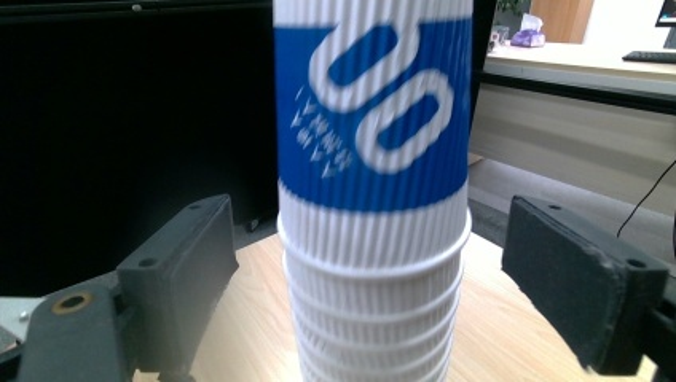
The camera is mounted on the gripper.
### Tell me the distance from the camera to point [196, 118].
1174 mm

### Can you measure point [257, 250] to point [550, 75]?
1357 mm

### From this vantage point, how far off is point [257, 250]?
590 mm

### What's the range from the camera to point [614, 333]?
67 mm

